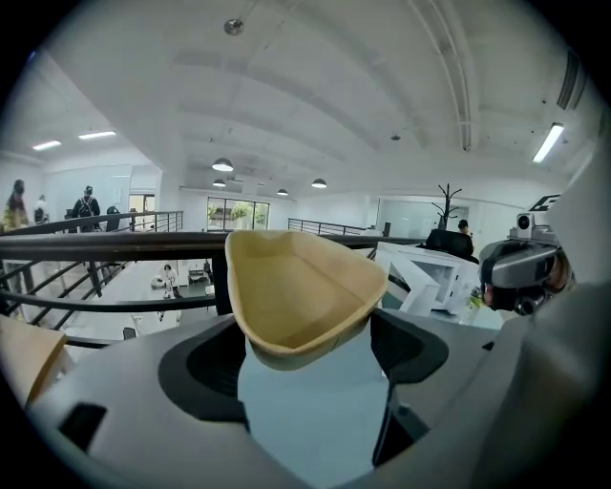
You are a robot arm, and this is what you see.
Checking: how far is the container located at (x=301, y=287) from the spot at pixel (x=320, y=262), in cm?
3.0 centimetres.
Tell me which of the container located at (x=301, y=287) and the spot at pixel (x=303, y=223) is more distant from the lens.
The spot at pixel (x=303, y=223).
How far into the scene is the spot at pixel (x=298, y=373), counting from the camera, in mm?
254 millimetres.
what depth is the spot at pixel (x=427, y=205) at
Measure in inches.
135.8 inches.
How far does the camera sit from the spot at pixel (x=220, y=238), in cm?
40.4 centimetres.
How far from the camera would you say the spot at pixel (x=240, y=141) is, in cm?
360.9 centimetres.
